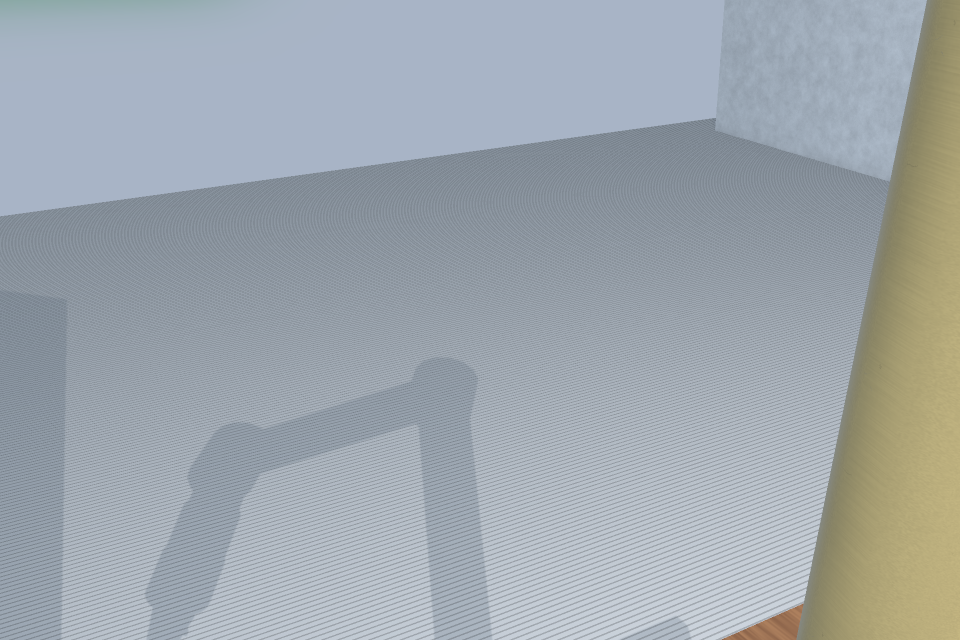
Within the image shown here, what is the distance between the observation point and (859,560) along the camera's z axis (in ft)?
0.70

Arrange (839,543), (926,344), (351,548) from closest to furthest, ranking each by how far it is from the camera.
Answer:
(926,344), (839,543), (351,548)

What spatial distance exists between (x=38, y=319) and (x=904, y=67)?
3370 millimetres

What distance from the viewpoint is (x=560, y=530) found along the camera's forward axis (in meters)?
1.93

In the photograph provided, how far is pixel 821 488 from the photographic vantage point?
206.0cm

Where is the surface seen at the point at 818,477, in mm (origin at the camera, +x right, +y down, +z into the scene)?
(695, 323, 2100)

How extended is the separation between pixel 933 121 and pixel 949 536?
7.9cm

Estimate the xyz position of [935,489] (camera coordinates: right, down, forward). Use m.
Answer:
(0.087, 0.032, 0.195)

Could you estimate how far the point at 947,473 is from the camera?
0.19m

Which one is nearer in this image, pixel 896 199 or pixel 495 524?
pixel 896 199

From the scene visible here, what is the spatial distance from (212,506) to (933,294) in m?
1.98

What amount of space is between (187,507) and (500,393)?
2.625ft

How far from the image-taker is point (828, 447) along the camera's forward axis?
87.19 inches

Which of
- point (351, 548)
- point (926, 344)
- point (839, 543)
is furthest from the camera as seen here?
point (351, 548)

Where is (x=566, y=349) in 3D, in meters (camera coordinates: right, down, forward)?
(0.230, 0.078, 2.721)

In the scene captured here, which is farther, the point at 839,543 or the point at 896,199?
the point at 839,543

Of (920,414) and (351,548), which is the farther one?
(351,548)

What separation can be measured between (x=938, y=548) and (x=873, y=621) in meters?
0.02

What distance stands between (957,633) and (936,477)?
0.03 metres

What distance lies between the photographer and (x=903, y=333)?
19.4cm

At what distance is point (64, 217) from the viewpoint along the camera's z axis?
3957mm

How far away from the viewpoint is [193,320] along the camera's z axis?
2.95 metres

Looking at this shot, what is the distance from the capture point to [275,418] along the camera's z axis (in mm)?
2374
